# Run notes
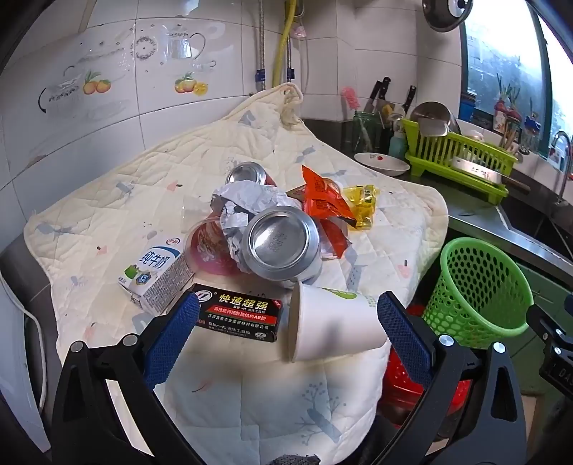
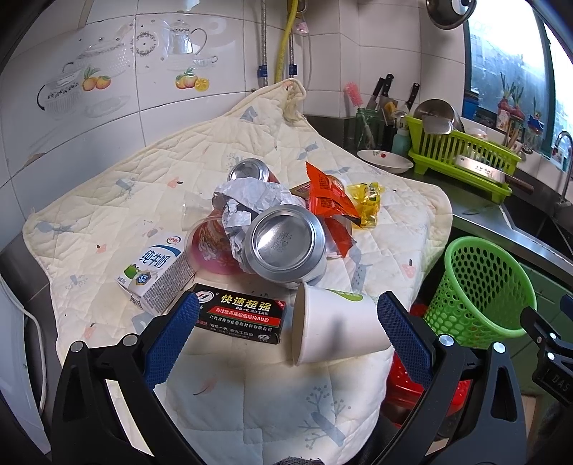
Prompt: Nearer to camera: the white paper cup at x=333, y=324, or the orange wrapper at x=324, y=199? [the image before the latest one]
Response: The white paper cup.

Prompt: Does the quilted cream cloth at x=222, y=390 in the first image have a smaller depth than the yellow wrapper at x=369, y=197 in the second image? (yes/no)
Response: Yes.

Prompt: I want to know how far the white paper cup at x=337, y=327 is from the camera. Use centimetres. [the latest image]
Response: About 15.4 cm.

